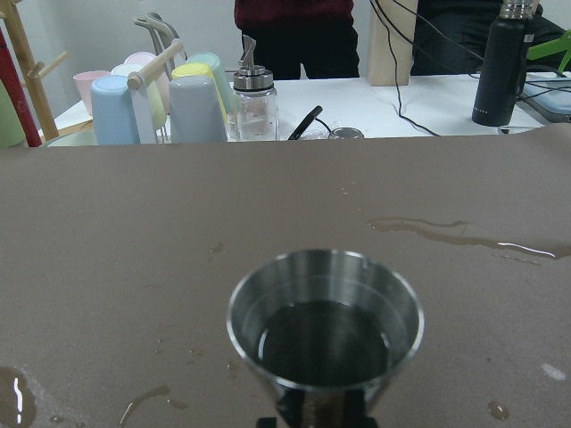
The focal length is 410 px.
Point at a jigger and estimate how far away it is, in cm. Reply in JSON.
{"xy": [324, 323], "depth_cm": 19.8}
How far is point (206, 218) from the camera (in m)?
0.352
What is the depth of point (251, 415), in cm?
20.2
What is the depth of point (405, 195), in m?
0.376
